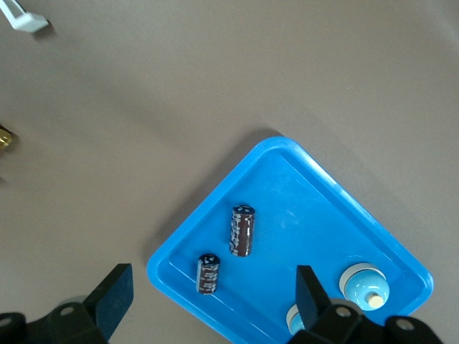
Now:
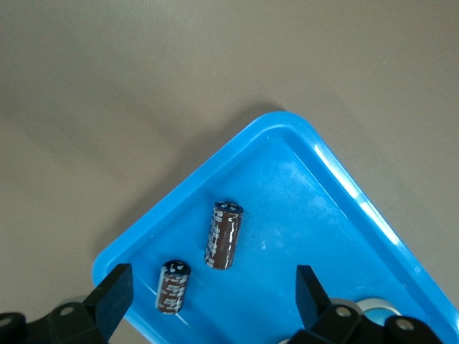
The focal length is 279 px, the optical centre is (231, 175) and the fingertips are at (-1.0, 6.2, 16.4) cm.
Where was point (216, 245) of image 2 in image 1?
[238, 239]
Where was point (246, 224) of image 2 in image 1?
[258, 220]
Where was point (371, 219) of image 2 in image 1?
[352, 206]
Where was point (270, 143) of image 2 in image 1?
[269, 159]
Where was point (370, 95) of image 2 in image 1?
[341, 113]
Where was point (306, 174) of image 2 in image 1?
[299, 177]
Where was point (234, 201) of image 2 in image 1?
[246, 204]
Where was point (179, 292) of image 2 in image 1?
[214, 277]
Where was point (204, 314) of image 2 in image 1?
[234, 292]
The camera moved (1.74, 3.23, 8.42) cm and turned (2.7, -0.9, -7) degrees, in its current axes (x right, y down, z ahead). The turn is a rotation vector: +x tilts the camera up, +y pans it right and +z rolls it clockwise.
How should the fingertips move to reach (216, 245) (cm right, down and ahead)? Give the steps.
In image 1: (238, 239)
Lens distortion: small
Corrected for the turn = (238, 239) rotated by (-2.7, 0.9, 7) degrees = (234, 254)
Parallax in x = 234 − 216 = 18 px
Pixels from centre = 234 − 231 = 3 px
Depth = (focal length × move right − pixels from centre × move ahead) / parallax = (279 × 1.74 − 3 × 8.42) / 18 = (485.46 − 25.26) / 18 = 460.2 / 18 = 25.6 cm
Right of the camera = (x − centre x) × depth / focal length = (216 − 231) × 25.6 / 279 = -1.4 cm
Down from the camera = (y − centre y) × depth / focal length = (245 − 175) × 25.6 / 279 = 6.4 cm
From the fingertips = (right, down, depth) − fingertips = (-1.4, 6.4, 25.6) − (-1.0, 6.2, 16.4) = (-0.4, 0.2, 9.2) cm
Between the fingers? no
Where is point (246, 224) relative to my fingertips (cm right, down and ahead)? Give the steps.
In image 1: (258, 220)
Lens distortion: small
Corrected for the turn = (258, 220) rotated by (-2.7, 0.9, 7) degrees = (256, 237)
Parallax in y = 237 − 224 = 13 px
Pixels from centre = 237 − 175 = 62 px
Depth = (focal length × move down − pixels from centre × move ahead) / parallax = (279 × 3.23 − 62 × 8.42) / 13 = (901.17 − 522.04) / 13 = 379.13 / 13 = 29.2 cm
Right of the camera = (x − centre x) × depth / focal length = (246 − 231) × 29.2 / 279 = 1.6 cm
Down from the camera = (y − centre y) × depth / focal length = (224 − 175) × 29.2 / 279 = 5.1 cm
From the fingertips = (right, down, depth) − fingertips = (1.6, 5.1, 29.2) − (-1.0, 6.2, 16.4) = (2.6, -1.1, 12.8) cm
Between the fingers? no
